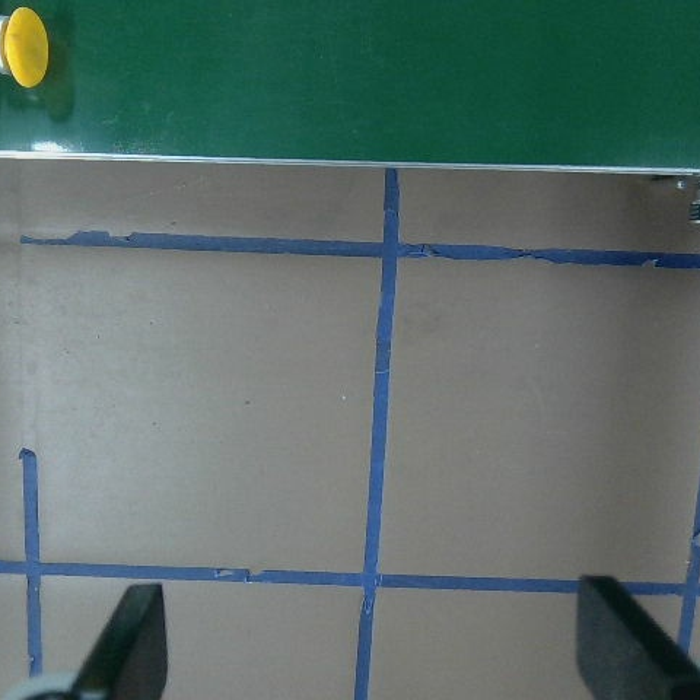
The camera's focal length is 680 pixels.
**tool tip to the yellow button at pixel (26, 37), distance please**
Approximately 34.2cm

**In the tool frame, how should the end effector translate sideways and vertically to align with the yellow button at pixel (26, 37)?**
16.6cm left; 20.1cm up

